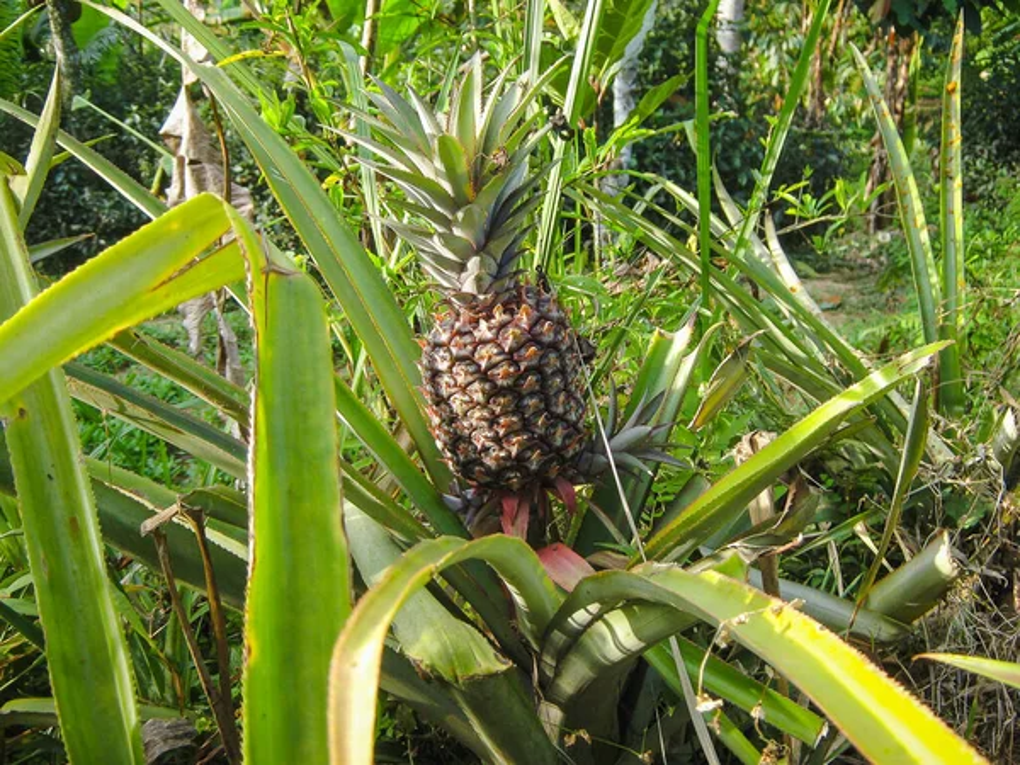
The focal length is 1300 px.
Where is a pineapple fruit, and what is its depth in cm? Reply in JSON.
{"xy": [495, 303], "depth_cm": 96.4}
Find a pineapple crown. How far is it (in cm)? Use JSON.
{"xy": [461, 177], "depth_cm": 94.6}
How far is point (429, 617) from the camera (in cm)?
82.5
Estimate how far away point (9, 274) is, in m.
0.812
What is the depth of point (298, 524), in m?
0.664
